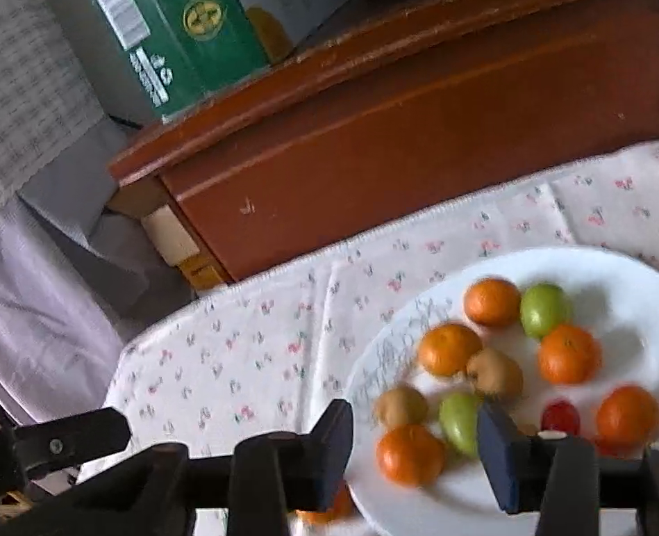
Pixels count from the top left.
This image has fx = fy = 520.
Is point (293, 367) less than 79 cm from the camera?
Yes
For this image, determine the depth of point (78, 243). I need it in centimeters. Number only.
59.8
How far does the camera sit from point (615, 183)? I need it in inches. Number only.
13.4
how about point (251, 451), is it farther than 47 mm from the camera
Yes
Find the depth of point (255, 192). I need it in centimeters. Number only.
43.5
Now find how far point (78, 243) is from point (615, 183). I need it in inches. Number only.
23.2
